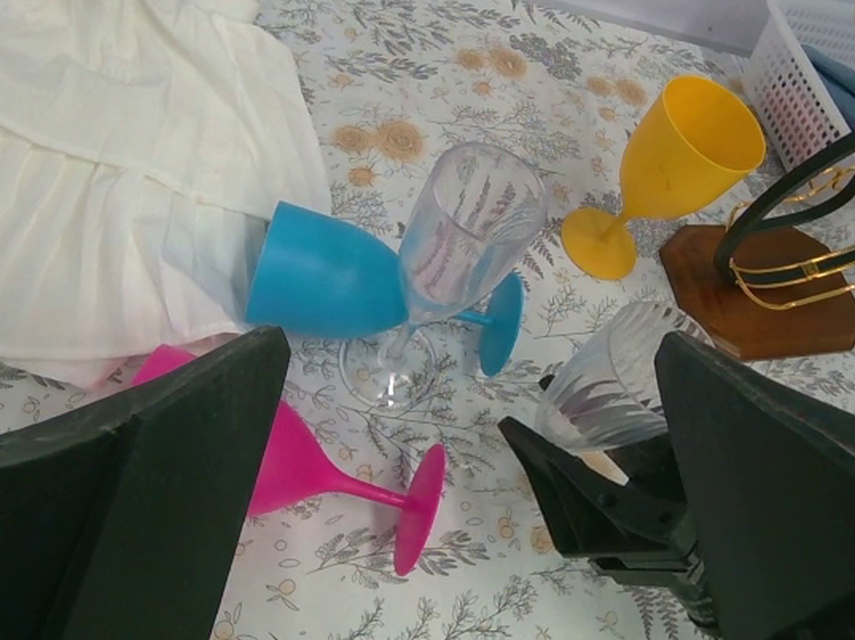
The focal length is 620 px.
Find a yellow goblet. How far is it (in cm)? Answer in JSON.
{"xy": [664, 150], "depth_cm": 41.4}
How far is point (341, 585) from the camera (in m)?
0.358
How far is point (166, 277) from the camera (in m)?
0.356
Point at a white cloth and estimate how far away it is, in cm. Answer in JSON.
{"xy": [142, 131], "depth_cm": 40.1}
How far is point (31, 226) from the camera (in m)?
0.358
